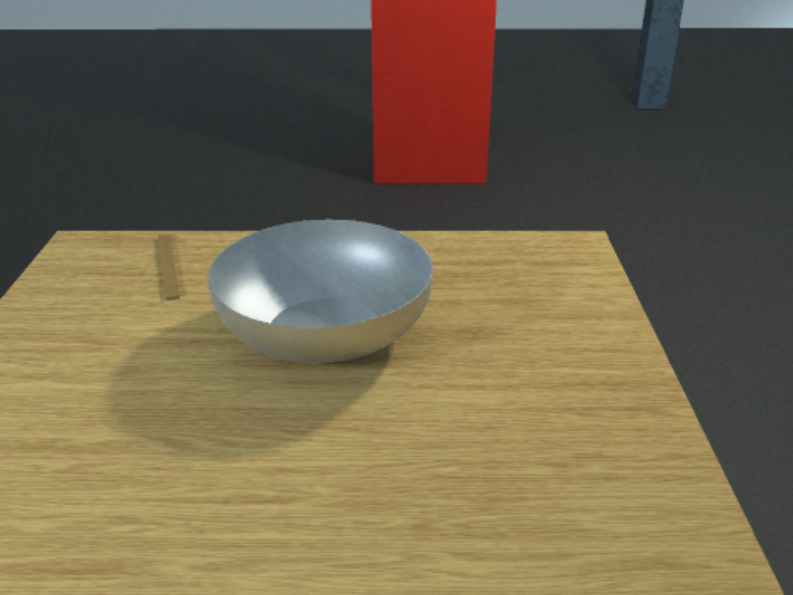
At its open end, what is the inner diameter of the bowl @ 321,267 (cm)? 22 cm.
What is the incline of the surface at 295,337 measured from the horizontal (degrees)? 86 degrees.
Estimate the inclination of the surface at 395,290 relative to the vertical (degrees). 50 degrees.
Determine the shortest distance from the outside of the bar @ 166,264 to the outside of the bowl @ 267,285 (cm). 8 cm.
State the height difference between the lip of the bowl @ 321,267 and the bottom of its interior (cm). 7 cm.
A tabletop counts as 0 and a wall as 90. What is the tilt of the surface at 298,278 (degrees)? 38 degrees.
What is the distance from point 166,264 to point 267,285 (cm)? 16 cm.
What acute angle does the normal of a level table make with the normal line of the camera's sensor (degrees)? 59 degrees.
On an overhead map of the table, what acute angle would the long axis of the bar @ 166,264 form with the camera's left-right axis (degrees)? 73 degrees.
